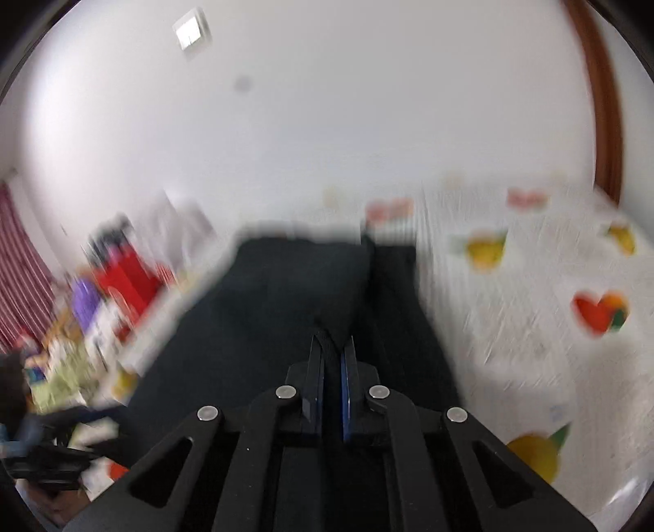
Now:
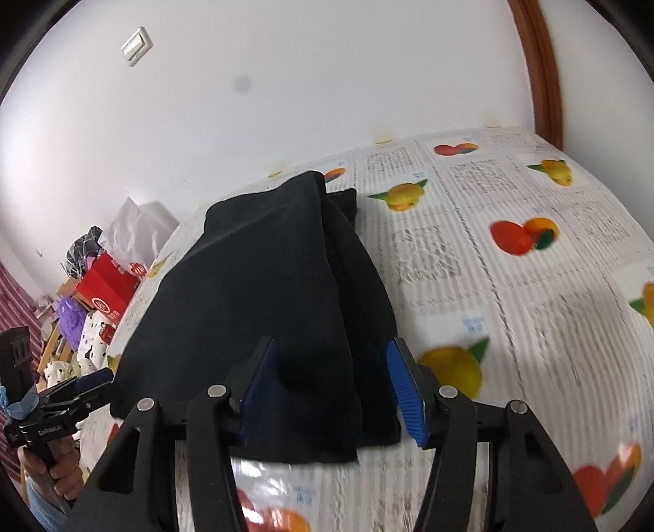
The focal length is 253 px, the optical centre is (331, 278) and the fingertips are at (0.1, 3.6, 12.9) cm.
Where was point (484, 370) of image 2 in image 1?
[561, 457]
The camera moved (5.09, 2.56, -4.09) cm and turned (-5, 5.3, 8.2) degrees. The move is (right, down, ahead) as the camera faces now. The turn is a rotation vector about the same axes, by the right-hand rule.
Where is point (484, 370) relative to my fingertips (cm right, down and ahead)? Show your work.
Same point in image 1: (561, 457)
Lens distortion: too large to triangulate
Depth ≈ 14.0 cm
Right of the camera ≈ 10.3 cm
Down from the camera ≈ 6.1 cm
From the fingertips = (right, down, depth) - fingertips = (10.3, 6.1, 14.0) - (0.1, 3.6, 12.9) = (10.2, 2.5, 1.1) cm
Would closing now pinch that exact spot? no
